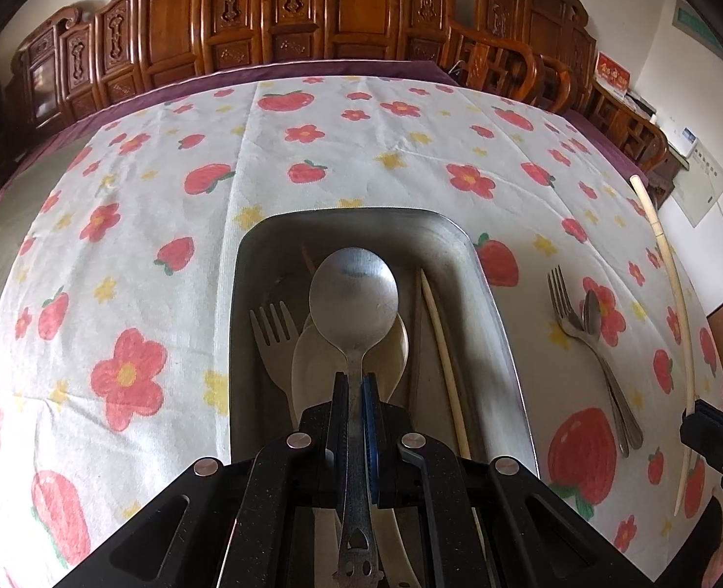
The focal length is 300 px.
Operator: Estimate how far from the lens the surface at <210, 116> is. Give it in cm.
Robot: 32.7
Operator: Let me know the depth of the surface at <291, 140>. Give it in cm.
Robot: 29.0
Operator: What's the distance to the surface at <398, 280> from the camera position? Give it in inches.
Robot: 7.8
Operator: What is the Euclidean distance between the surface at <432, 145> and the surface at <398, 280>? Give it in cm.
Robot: 20.4
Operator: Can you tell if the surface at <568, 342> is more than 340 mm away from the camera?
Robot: no
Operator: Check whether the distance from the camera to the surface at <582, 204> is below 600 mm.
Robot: yes
